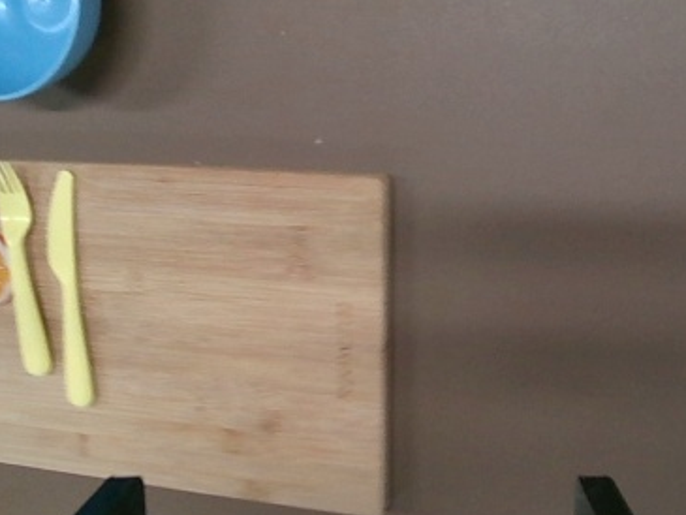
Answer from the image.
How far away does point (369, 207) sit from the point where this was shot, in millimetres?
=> ~463 millimeters
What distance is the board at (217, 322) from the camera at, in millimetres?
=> ~516 millimeters
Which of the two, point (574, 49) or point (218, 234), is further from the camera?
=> point (218, 234)
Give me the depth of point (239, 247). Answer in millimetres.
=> ~497 millimeters
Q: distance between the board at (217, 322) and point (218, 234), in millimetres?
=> ~63 millimeters
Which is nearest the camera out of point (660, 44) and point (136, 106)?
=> point (660, 44)
